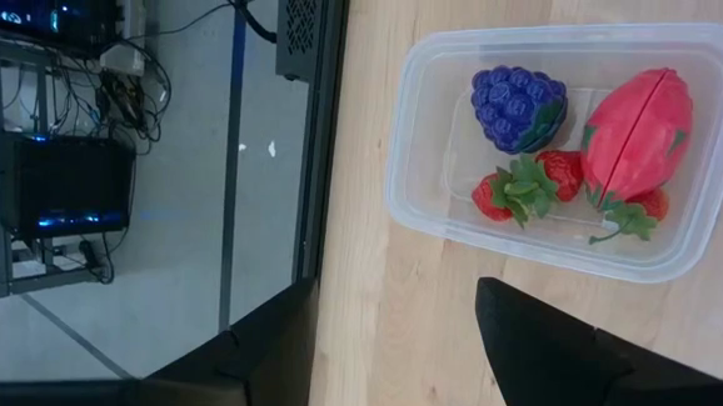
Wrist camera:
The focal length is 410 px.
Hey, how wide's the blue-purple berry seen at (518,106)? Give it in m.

0.050

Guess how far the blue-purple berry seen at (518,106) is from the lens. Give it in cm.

22.3

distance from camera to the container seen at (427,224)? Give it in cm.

25.7

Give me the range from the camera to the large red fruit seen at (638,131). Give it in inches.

7.7

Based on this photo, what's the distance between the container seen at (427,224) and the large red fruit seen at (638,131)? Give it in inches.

4.8

